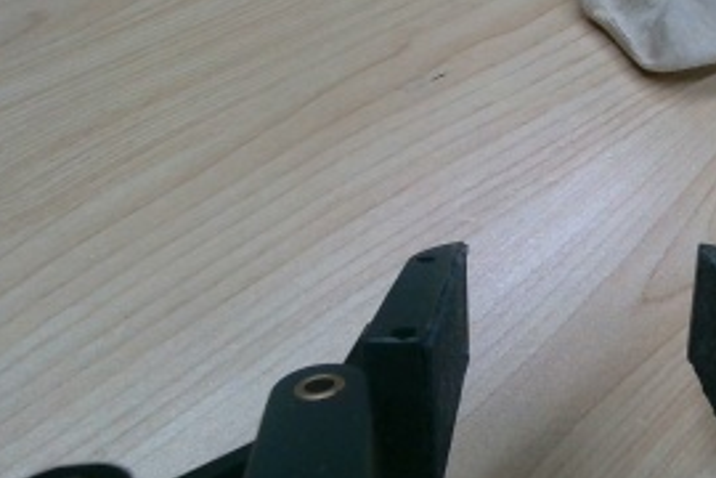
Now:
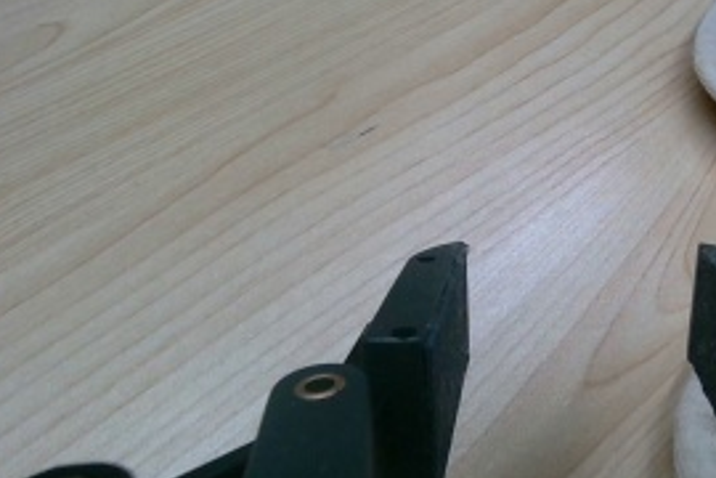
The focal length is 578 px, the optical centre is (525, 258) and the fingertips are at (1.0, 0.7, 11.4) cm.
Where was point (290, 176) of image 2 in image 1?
[370, 113]
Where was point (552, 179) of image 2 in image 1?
[611, 124]
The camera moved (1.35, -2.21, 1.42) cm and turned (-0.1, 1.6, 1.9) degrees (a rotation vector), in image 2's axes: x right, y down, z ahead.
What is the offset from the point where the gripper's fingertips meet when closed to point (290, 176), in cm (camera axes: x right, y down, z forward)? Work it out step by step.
In image 1: (370, 113)
Lens distortion: small
Corrected for the turn = (370, 113) rotated by (0.1, -1.6, -1.9) degrees = (348, 116)
Shift in y = 116 - 176 = -60 px
Pixels from centre = 116 - 258 = -142 px
Depth = (focal length * move down - pixels from centre * move ahead) / shift = (578 * (-2.21) - (-142) * 1.42) / (-60) = (-1277.38 - (-201.64)) / (-60) = -1075.74 / (-60) = 17.9 cm
Right of the camera = (x - centre x) * depth / focal length = (290 - 525) * 17.9 / 578 = -7.3 cm
Down from the camera = (y - centre y) * depth / focal length = (176 - 258) * 17.9 / 578 = -2.5 cm
Offset = (right, down, depth) - fingertips = (-7.3, -2.5, 17.9) - (1.0, 0.7, 11.4) = (-8.3, -3.2, 6.5) cm
Is that point where the fingertips would close? no
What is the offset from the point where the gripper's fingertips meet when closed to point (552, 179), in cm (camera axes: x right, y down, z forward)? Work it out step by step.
In image 1: (611, 124)
Lens distortion: small
Corrected for the turn = (611, 124) rotated by (0.1, -1.6, -1.9) degrees = (590, 121)
Shift in y = 121 - 179 = -58 px
Pixels from centre = 121 - 258 = -137 px
Depth = (focal length * move down - pixels from centre * move ahead) / shift = (578 * (-2.21) - (-137) * 1.42) / (-58) = (-1277.38 - (-194.54)) / (-58) = -1082.84 / (-58) = 18.7 cm
Right of the camera = (x - centre x) * depth / focal length = (552 - 525) * 18.7 / 578 = 0.9 cm
Down from the camera = (y - centre y) * depth / focal length = (179 - 258) * 18.7 / 578 = -2.6 cm
Offset = (right, down, depth) - fingertips = (0.9, -2.6, 18.7) - (1.0, 0.7, 11.4) = (-0.1, -3.3, 7.3) cm
Is that point where the fingertips would close? no
